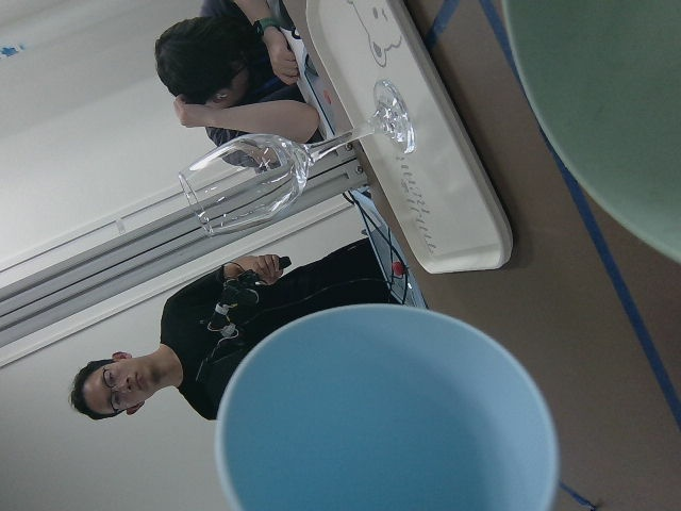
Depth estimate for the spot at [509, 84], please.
0.272 meters.
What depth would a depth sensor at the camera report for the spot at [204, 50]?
1.204 meters.
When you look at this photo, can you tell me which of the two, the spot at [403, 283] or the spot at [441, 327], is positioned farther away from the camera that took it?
The spot at [403, 283].
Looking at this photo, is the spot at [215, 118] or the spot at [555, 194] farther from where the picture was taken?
The spot at [215, 118].
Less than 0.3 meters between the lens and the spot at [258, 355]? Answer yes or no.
Yes.
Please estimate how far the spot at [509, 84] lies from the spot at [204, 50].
1.104 meters.
